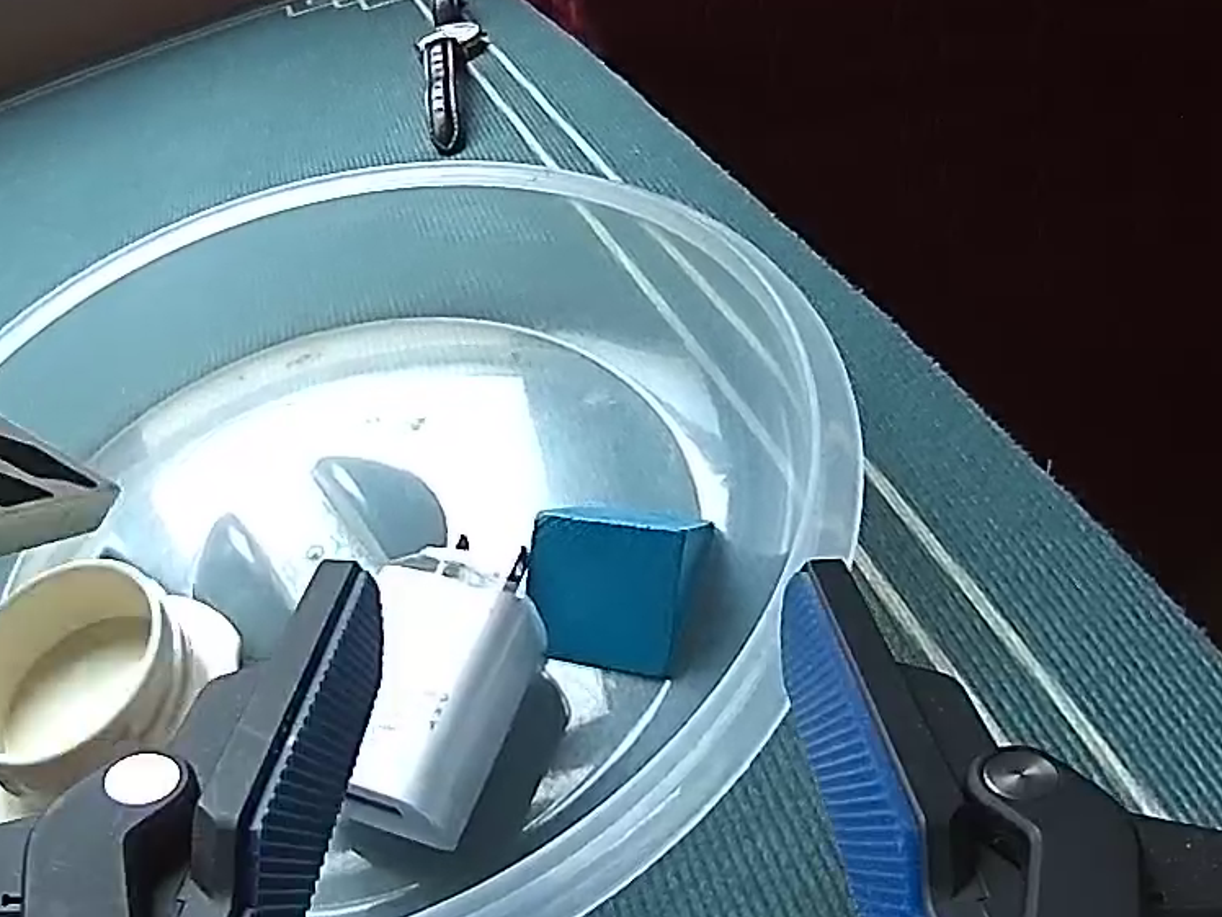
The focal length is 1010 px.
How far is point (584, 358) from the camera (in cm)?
26.0
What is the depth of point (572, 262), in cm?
26.9
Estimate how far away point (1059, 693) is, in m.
0.161
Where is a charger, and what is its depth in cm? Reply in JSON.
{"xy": [461, 643], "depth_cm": 16.3}
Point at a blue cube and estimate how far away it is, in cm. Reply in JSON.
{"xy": [605, 569], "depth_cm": 18.5}
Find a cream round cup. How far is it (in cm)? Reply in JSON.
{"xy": [89, 666], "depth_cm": 17.8}
